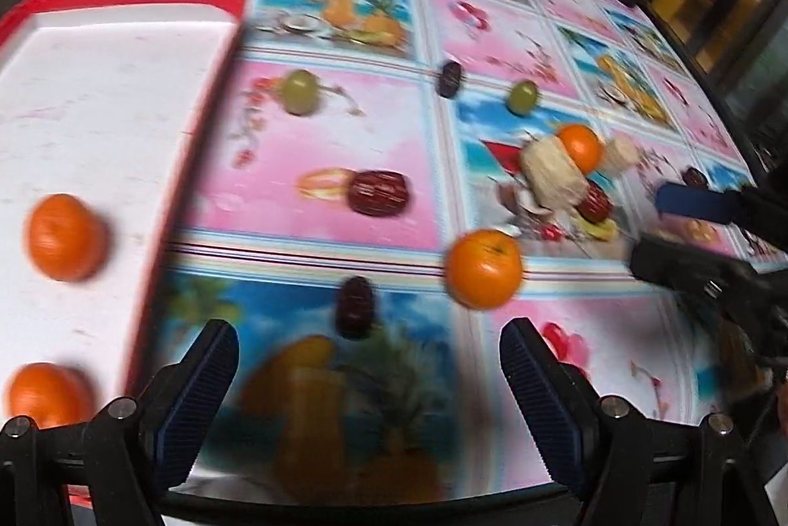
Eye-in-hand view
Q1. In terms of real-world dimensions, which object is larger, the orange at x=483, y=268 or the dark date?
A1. orange

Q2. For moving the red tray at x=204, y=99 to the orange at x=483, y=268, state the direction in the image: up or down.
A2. down

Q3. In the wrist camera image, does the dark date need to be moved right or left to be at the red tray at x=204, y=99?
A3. left

